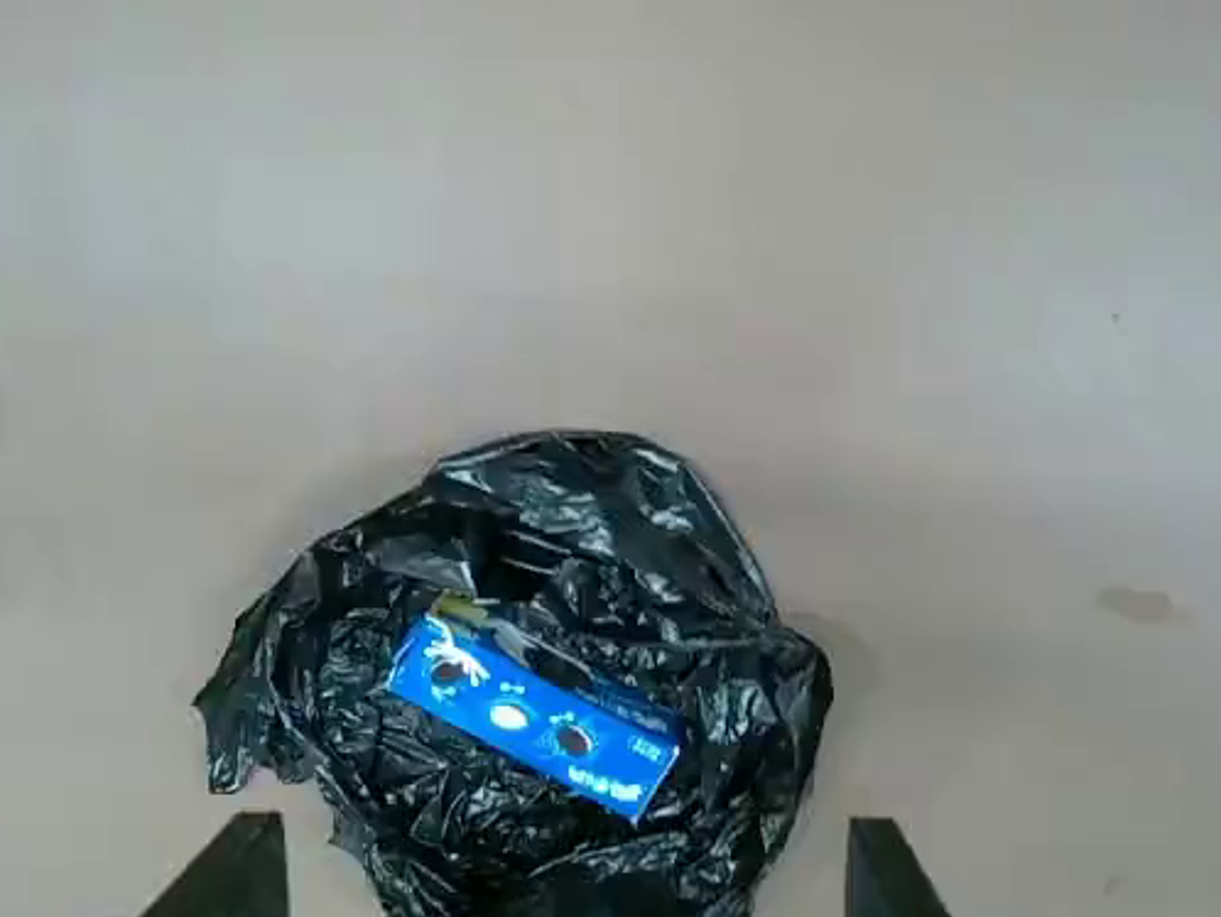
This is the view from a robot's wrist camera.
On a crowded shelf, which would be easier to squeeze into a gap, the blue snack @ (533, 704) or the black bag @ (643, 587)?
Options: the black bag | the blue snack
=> the blue snack
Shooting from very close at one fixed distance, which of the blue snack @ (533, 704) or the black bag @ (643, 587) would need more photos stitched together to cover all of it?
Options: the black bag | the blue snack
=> the black bag
